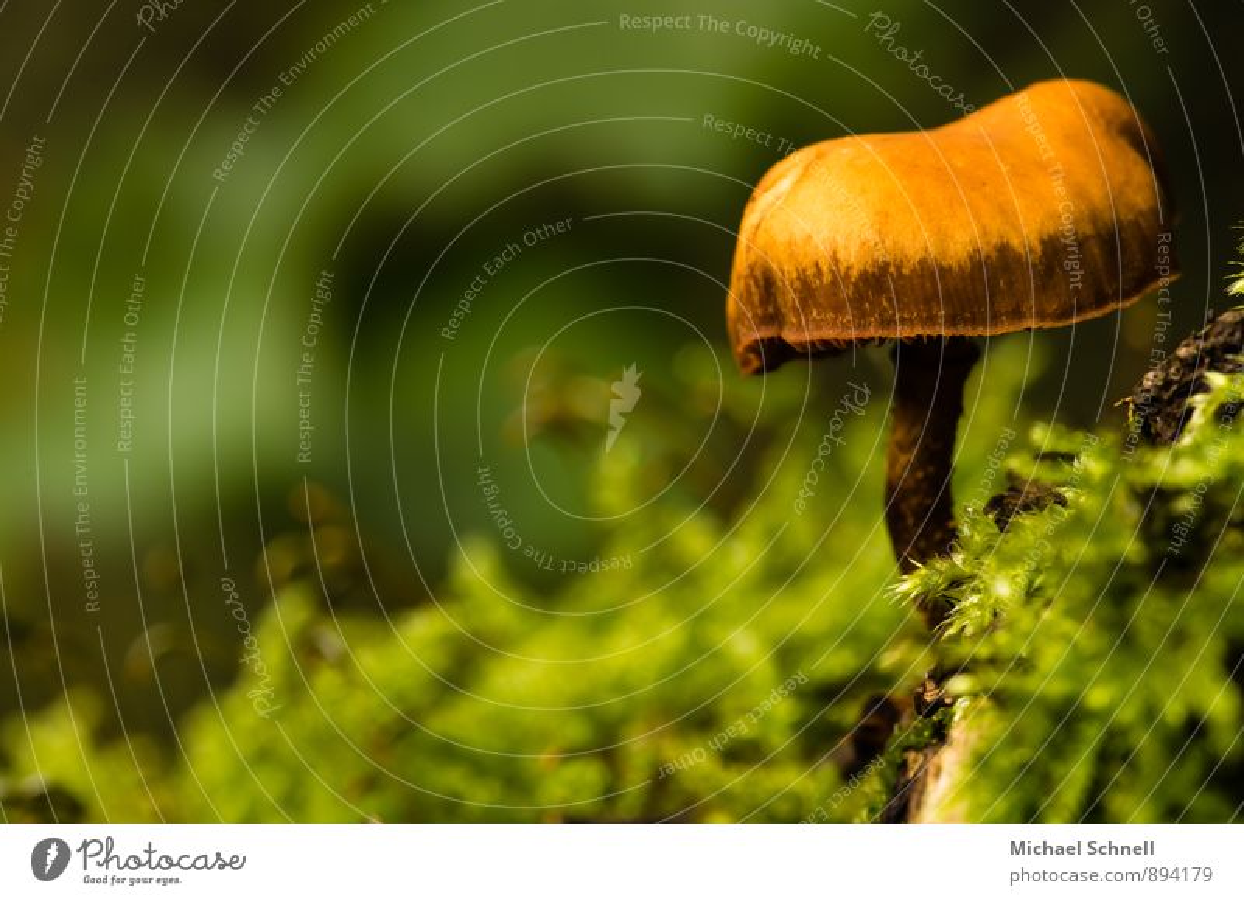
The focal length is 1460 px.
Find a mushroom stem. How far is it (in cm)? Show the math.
Position in the image: (926, 446)
Endpoints: (926, 614), (935, 341)
Apparent size = sqrt((935 - 926)^2 + (614 - 341)^2) = 273 px
Actual size ≈ 1.9 cm
Depth = focal length * actual size / apparent size = 1460 * 1.9 / 273 = 10.2 cm
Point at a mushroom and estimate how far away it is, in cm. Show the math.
Position in the image: (950, 257)
Endpoints: (745, 373), (1146, 126)
Apparent size = sqrt((1146 - 745)^2 + (373 - 126)^2) = 471 px
Actual size ≈ 2.9 cm
Depth = focal length * actual size / apparent size = 1460 * 2.9 / 471 = 9.0 cm
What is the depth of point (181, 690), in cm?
15.0
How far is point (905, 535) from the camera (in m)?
0.103
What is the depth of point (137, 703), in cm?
15.0
